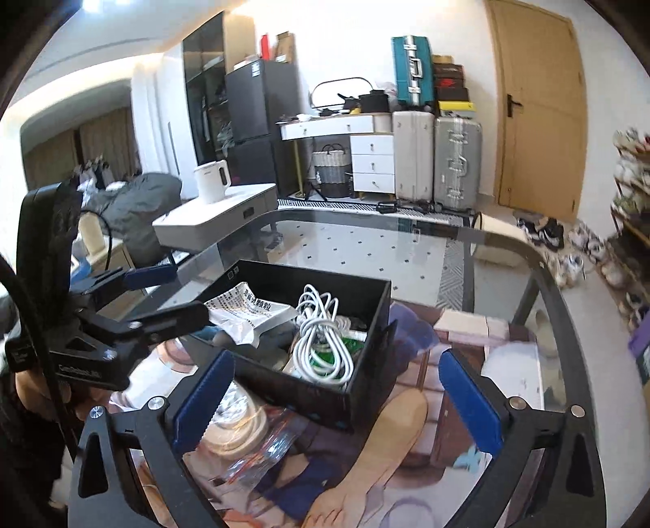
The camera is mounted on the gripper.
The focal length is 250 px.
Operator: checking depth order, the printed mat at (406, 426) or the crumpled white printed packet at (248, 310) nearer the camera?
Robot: the printed mat
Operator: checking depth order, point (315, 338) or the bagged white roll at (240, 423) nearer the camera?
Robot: the bagged white roll at (240, 423)
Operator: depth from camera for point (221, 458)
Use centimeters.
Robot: 12.5 centimeters
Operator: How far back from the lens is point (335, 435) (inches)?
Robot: 6.9 inches
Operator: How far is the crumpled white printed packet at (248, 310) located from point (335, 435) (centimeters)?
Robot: 13.5 centimeters
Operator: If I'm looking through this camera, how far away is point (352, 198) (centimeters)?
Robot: 206.9 centimeters
